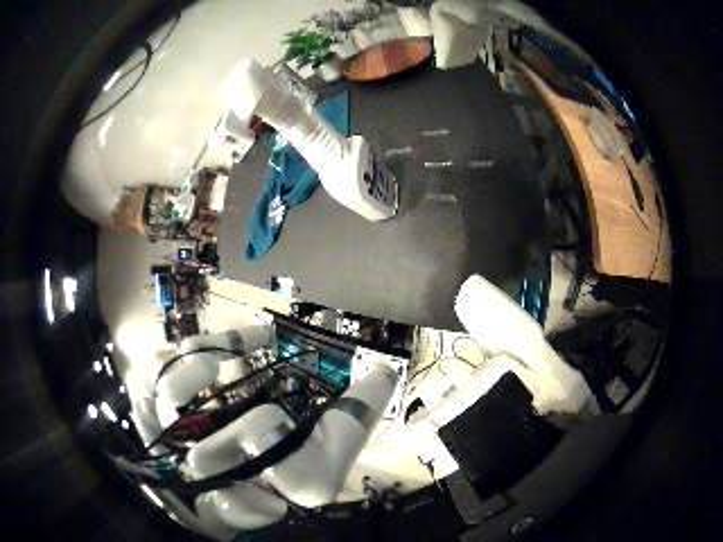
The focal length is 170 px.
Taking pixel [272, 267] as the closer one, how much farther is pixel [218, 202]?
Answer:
By about 0.542 m.
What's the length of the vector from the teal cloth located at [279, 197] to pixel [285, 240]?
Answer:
Close to 0.116 m.
